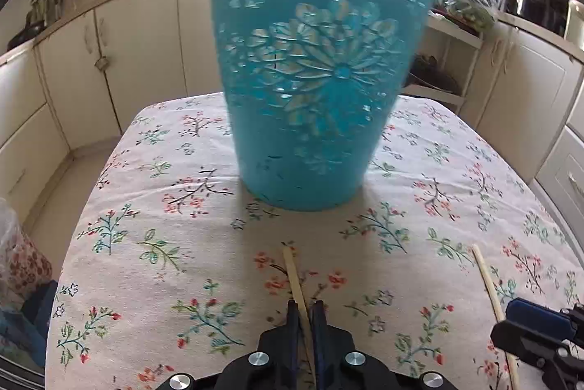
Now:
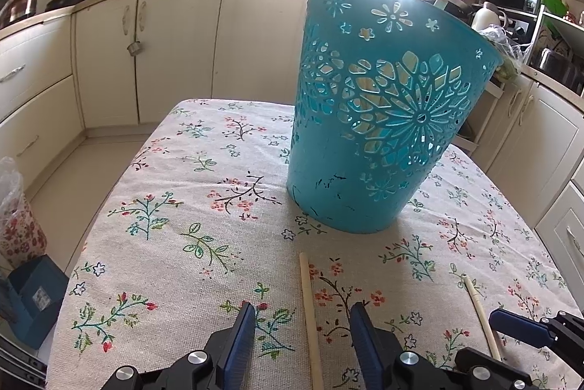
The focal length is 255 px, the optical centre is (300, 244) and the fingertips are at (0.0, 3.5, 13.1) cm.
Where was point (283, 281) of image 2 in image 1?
[232, 274]
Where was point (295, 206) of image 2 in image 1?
[247, 193]
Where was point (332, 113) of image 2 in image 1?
[247, 93]
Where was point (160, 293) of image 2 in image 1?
[122, 303]
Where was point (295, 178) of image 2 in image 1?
[242, 165]
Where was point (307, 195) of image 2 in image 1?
[254, 180]
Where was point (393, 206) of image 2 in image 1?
[348, 176]
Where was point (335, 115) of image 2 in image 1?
[251, 94]
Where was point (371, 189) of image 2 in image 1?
[311, 163]
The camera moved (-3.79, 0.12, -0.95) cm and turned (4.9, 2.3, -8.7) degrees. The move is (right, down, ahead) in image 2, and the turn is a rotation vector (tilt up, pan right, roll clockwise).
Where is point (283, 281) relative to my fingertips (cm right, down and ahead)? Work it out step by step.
Same point in image 1: (232, 274)
Lens distortion: small
With the camera's turn undone = (232, 274) rotated by (-4.9, -2.3, 8.7) degrees = (214, 285)
Shift in x = 214 - 283 = -69 px
Pixels from centre = 214 - 300 = -86 px
Depth = (focal length × move right - pixels from centre × move ahead) / shift = (255 × (-3.79) - (-86) × (-0.95)) / (-69) = (-966.45 - 81.7) / (-69) = -1048.15 / (-69) = 15.2 cm
Right of the camera = (x - centre x) × depth / focal length = (283 - 300) × 15.2 / 255 = -1.0 cm
Down from the camera = (y - centre y) × depth / focal length = (281 - 244) × 15.2 / 255 = 2.2 cm
From the fingertips = (right, down, depth) - fingertips = (-1.0, 2.2, 15.2) - (0.0, 3.5, 13.1) = (-1.0, -1.3, 2.1) cm
Between the fingers? no
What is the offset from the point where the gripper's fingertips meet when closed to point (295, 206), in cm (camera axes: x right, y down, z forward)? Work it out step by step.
Same point in image 1: (247, 193)
Lens distortion: small
With the camera's turn undone = (247, 193) rotated by (-4.9, -2.3, 8.7) degrees = (244, 207)
Shift in x = 244 - 295 = -51 px
Pixels from centre = 244 - 300 = -56 px
Depth = (focal length × move right - pixels from centre × move ahead) / shift = (255 × (-3.79) - (-56) × (-0.95)) / (-51) = (-966.45 - 53.2) / (-51) = -1019.65 / (-51) = 20.0 cm
Right of the camera = (x - centre x) × depth / focal length = (295 - 300) × 20.0 / 255 = -0.4 cm
Down from the camera = (y - centre y) × depth / focal length = (206 - 244) × 20.0 / 255 = -3.0 cm
From the fingertips = (right, down, depth) - fingertips = (-0.4, -3.0, 20.0) - (0.0, 3.5, 13.1) = (-0.4, -6.5, 6.9) cm
Between the fingers? no
